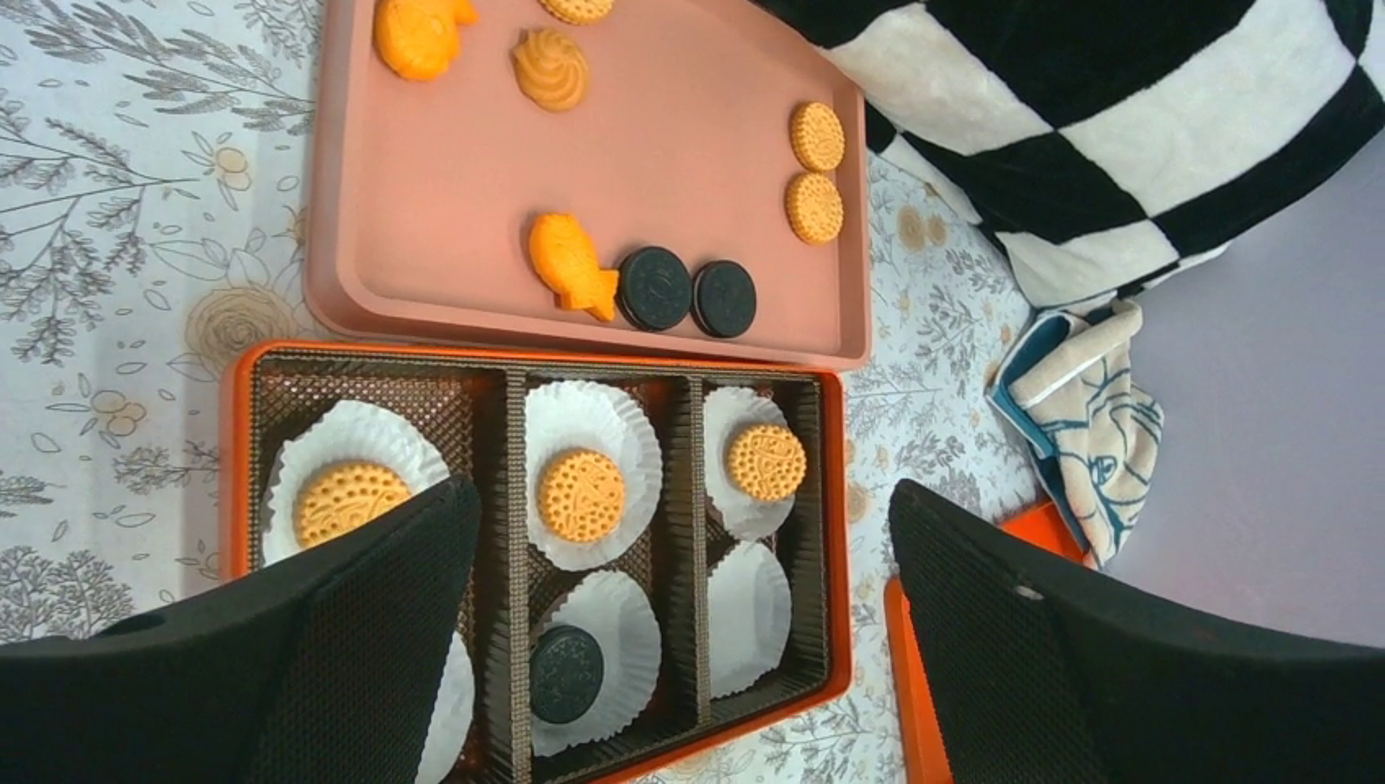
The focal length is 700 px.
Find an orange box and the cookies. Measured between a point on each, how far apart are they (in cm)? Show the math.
Orange box: at (240, 427), depth ≈ 24.2 cm
Cookies: at (582, 494), depth ≈ 36.5 cm
Offset in the image plane ≈ 10.7 cm
Depth offset = 36.5 - 24.2 = 12.3 cm
Distance = √(offset in the image plane² + depth offset²) = √(10.7² + 12.3²) = 16.3 cm
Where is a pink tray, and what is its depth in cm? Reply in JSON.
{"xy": [685, 180], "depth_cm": 41.8}
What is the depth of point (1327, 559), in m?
0.633
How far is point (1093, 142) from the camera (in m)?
0.482
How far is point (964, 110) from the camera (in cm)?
46.7
